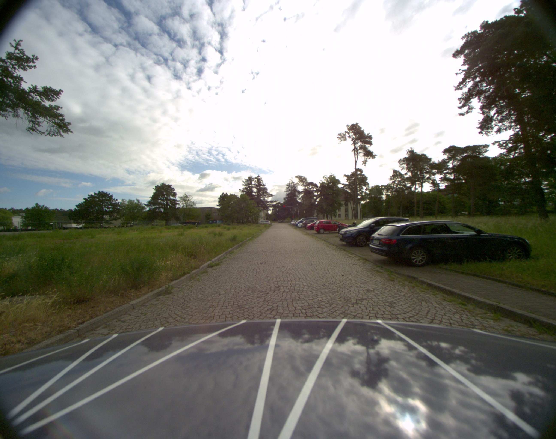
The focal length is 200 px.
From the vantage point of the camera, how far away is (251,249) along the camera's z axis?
11.7 metres

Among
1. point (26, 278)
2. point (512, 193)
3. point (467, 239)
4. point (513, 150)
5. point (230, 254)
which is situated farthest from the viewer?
point (512, 193)

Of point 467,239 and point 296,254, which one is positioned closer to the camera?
point 467,239

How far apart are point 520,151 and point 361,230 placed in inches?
702

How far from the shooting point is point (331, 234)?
2114cm

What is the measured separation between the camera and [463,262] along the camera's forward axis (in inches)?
237

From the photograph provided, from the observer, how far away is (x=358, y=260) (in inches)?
329

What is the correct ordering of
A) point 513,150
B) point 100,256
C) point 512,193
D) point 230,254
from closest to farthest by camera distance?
point 100,256
point 230,254
point 513,150
point 512,193

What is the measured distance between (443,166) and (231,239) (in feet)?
211

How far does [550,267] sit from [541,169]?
21.2m

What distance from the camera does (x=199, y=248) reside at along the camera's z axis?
9.12 metres

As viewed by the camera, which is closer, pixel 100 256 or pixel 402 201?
pixel 100 256

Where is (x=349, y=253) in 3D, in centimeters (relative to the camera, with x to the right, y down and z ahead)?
(352, 158, 970)

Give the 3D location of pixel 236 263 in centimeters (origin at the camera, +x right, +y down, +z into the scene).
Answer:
(-180, 173, 813)

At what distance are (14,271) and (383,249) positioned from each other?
10036mm

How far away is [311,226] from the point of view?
28.7 metres

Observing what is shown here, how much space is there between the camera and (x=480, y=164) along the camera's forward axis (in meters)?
45.4

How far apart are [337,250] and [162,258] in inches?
328

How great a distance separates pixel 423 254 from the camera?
6.16m

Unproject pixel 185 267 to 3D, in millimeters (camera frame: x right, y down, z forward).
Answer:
(-3280, 1612, 6873)

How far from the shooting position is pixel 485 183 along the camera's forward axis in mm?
45555

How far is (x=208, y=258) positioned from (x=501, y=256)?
10.3 metres
